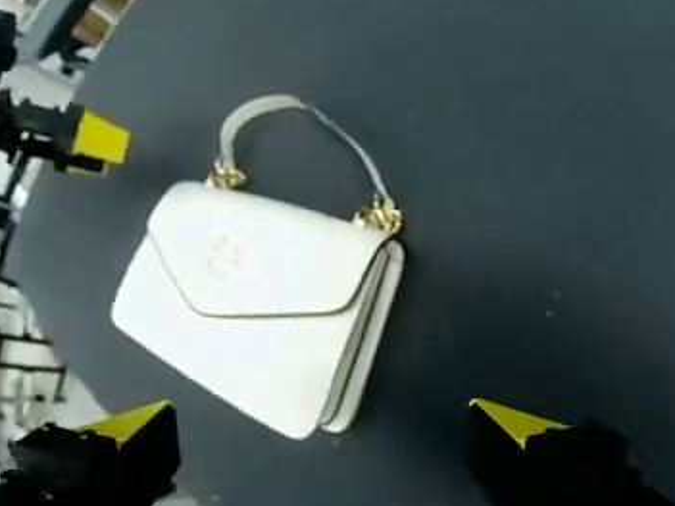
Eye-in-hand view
Which is more close to camera, the point at x=75, y=197 or the point at x=460, y=156? Format: JSON
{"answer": "point at x=460, y=156"}
Which is more close to camera, the bag at x=264, y=287 or the point at x=91, y=406? Format: JSON
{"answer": "bag at x=264, y=287"}
Which is more close to camera, the point at x=431, y=176 or the point at x=277, y=79? Format: JSON
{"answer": "point at x=431, y=176"}
Is the point at x=518, y=29 less than 10cm from the camera? Format: JSON
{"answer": false}
